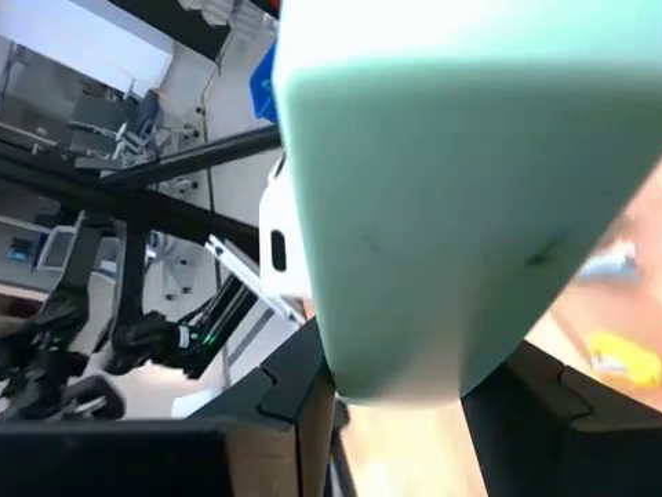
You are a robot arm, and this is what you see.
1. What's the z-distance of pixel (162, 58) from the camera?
4.15 metres
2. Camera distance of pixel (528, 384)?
0.07 metres
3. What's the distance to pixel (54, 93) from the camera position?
4.08 metres
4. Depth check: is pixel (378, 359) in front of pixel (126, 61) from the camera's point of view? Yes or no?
yes
